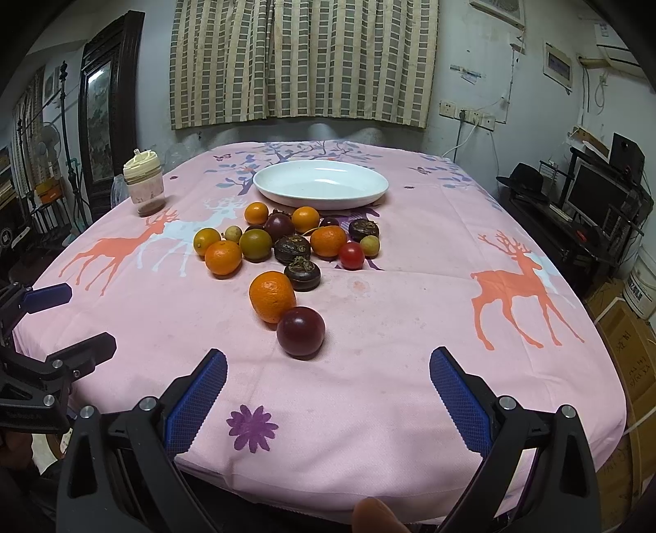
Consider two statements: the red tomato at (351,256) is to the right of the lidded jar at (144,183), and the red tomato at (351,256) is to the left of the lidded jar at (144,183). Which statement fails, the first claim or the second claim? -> The second claim.
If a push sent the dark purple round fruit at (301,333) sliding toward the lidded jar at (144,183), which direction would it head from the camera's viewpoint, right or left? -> Left.
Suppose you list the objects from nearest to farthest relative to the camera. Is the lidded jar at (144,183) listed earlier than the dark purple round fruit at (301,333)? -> No.
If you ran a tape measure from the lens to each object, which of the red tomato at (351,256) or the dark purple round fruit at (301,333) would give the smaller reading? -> The dark purple round fruit.
